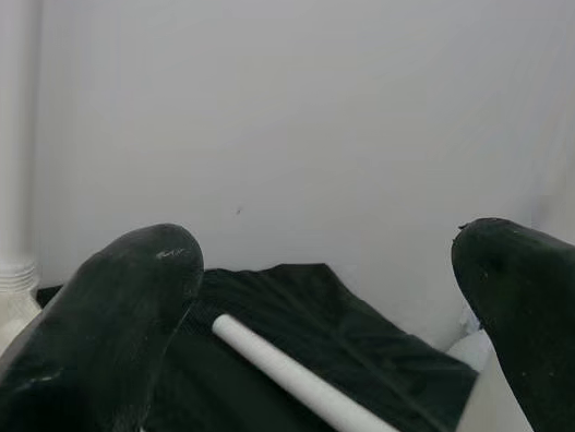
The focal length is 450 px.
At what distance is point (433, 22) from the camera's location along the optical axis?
763mm

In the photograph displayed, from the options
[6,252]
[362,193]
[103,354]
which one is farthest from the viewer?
[362,193]

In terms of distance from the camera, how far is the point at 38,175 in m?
0.484

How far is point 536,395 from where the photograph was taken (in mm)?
73

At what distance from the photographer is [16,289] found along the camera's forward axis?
475 millimetres

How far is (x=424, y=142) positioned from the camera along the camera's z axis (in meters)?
0.826

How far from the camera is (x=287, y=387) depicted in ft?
1.680

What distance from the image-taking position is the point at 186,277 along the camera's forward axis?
0.086 metres

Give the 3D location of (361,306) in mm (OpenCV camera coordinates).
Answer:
(135, 164, 804)

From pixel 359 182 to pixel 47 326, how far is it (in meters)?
0.755

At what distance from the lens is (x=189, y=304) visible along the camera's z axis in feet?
0.303

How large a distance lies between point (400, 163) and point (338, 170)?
0.133m

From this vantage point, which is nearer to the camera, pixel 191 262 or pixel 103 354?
pixel 103 354

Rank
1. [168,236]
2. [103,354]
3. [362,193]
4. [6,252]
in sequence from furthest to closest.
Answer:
[362,193]
[6,252]
[168,236]
[103,354]

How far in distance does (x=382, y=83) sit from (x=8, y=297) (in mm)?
625

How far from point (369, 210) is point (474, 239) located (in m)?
0.744

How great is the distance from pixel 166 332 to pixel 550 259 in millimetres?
67

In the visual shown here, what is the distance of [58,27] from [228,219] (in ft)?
1.095

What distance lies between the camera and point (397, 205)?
2.797ft

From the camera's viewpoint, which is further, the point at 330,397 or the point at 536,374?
the point at 330,397

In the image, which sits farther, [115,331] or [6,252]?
[6,252]

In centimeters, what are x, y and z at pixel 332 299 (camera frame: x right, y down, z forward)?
(8.2, 15.3, 81.0)

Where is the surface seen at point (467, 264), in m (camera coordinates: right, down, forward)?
(0.038, 0.010, 0.093)
